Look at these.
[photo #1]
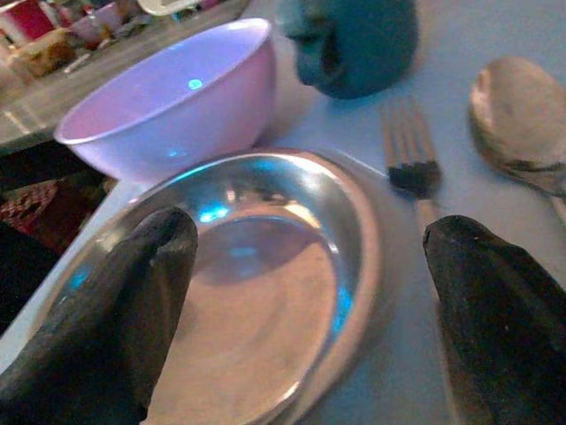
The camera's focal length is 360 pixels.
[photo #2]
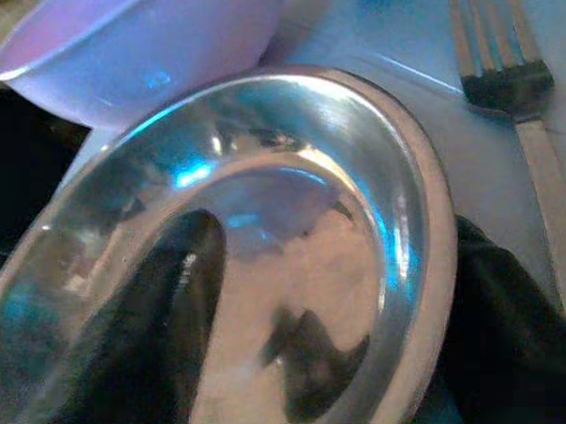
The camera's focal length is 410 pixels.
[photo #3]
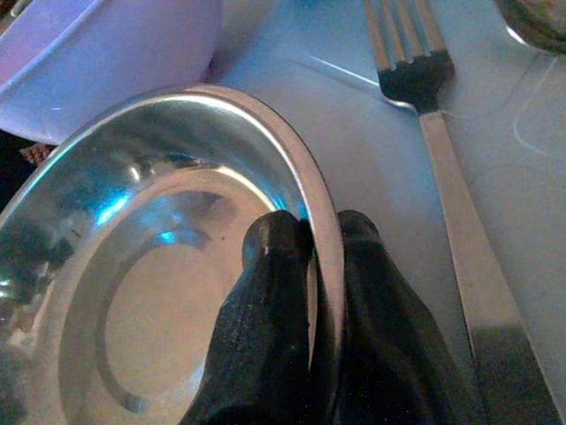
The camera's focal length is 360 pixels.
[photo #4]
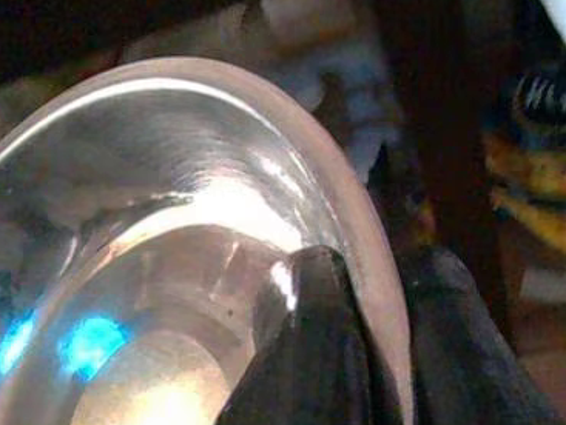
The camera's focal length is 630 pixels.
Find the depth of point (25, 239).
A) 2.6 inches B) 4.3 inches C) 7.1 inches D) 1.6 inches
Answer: C)
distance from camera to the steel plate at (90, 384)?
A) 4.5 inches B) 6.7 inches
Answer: B)
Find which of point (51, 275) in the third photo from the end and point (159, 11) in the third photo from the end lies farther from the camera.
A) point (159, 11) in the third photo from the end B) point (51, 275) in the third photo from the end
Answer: B)
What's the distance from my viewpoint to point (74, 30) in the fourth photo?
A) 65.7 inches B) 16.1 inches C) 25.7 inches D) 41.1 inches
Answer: B)
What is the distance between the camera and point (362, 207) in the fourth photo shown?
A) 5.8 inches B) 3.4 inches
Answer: B)
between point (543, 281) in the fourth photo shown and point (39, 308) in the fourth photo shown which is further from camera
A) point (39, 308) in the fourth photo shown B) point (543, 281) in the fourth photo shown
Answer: B)
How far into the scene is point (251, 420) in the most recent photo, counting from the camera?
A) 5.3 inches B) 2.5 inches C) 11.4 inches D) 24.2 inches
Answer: B)
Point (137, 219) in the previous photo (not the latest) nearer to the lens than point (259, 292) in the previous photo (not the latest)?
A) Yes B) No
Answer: B)
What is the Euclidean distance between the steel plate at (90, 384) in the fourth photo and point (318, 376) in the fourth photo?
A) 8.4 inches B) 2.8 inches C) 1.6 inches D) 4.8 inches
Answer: D)
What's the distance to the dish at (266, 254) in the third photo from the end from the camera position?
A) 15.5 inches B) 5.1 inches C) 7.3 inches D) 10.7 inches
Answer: B)
